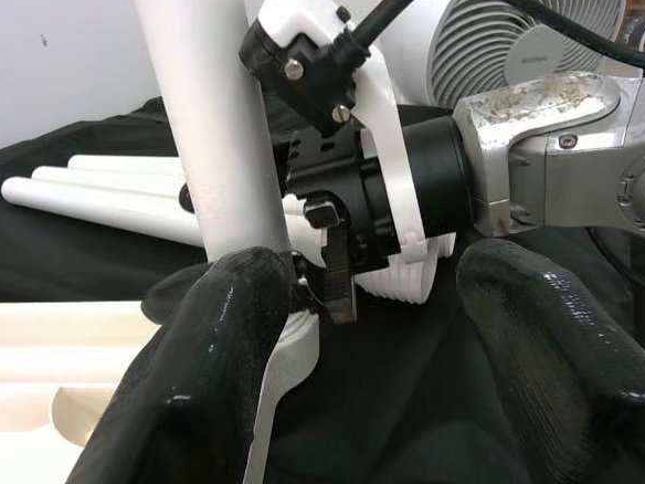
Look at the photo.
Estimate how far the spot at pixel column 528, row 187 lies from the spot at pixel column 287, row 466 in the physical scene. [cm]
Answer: 14.6 centimeters.
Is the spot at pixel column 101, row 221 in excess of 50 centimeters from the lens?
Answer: No.
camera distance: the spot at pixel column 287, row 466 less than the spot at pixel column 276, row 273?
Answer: No.
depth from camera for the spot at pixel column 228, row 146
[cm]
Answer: 14.7 centimeters.
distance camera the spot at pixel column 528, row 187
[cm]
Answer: 16.4 centimeters.
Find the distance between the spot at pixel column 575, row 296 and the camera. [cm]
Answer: 6.6 centimeters.
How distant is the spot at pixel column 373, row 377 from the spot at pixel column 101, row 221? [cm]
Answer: 19.6 centimeters.
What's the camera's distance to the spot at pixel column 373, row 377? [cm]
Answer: 21.4 centimeters.
